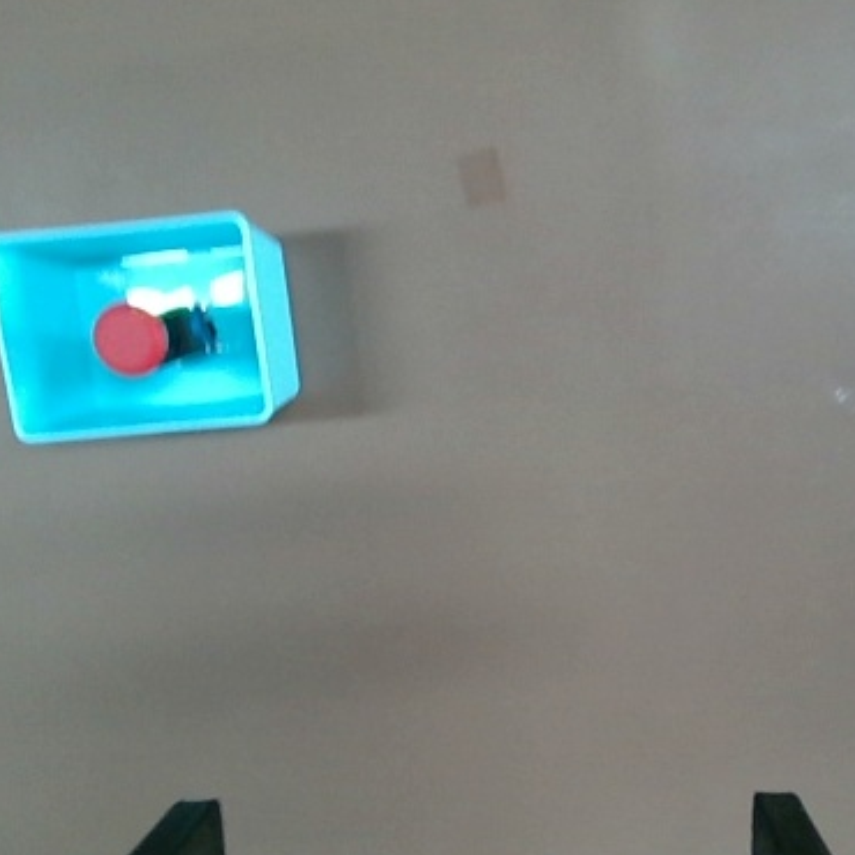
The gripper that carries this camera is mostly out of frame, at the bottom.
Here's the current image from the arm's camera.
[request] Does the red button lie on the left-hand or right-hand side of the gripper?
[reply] Left.
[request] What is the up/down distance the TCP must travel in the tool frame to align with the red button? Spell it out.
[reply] Up by eleven centimetres.
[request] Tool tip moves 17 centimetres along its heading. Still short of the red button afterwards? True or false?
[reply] True.
